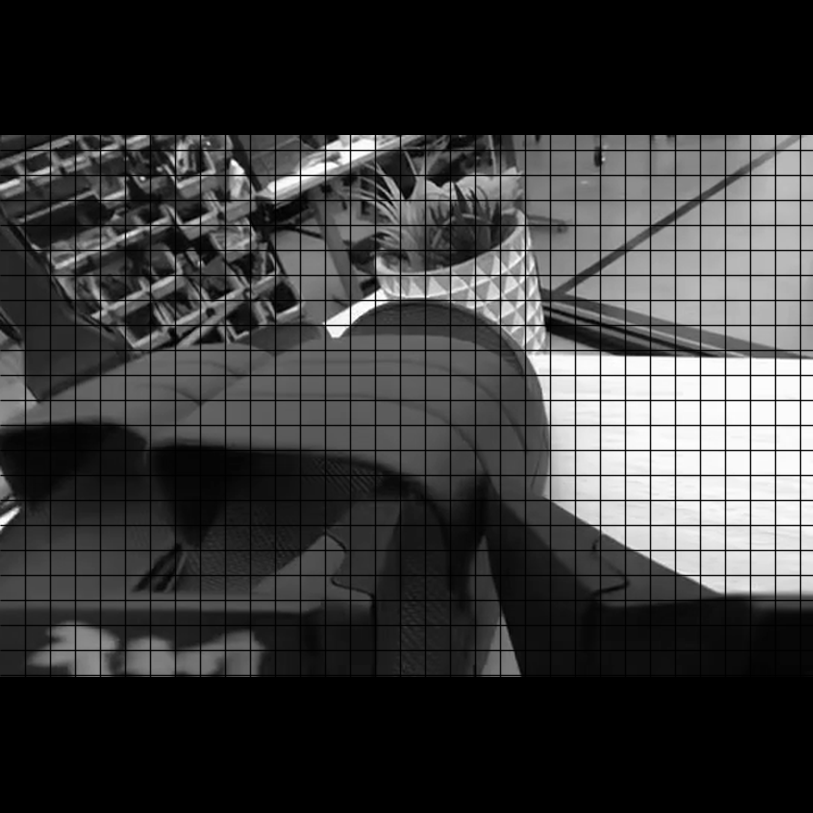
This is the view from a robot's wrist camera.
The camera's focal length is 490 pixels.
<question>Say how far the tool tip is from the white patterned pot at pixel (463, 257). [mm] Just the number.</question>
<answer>299</answer>
